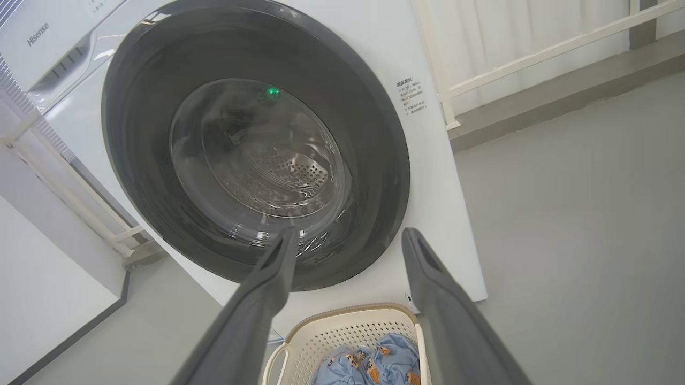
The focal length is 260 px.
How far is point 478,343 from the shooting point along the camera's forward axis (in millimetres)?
61

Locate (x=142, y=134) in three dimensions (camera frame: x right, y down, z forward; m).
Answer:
(-0.307, -0.121, 0.401)

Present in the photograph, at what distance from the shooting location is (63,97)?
40.0cm

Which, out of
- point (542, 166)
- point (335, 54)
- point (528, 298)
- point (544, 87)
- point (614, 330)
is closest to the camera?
point (335, 54)

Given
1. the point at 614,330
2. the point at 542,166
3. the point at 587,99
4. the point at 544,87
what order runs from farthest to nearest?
the point at 544,87 → the point at 587,99 → the point at 542,166 → the point at 614,330

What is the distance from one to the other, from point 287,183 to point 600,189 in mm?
831

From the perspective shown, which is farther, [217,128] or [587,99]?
[587,99]

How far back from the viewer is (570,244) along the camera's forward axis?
0.604m

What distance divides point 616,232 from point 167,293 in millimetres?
1740

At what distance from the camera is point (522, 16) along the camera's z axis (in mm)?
1040

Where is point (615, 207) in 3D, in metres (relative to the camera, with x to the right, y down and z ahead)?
(0.681, -0.013, 0.622)

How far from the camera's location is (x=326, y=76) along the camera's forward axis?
1.028 ft

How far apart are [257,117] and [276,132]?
3.8 cm

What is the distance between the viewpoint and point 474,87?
1.185m

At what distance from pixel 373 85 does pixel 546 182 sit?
2.555ft

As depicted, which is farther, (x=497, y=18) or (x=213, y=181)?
(x=497, y=18)

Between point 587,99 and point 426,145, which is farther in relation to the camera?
point 587,99

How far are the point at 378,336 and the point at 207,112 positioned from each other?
0.540 m

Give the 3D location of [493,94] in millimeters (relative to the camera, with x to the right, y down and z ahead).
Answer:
(760, -589, 1294)

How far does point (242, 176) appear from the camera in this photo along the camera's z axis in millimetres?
497

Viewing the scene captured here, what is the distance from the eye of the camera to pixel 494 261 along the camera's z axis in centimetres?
66.0

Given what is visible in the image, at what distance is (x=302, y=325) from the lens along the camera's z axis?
1.898 feet
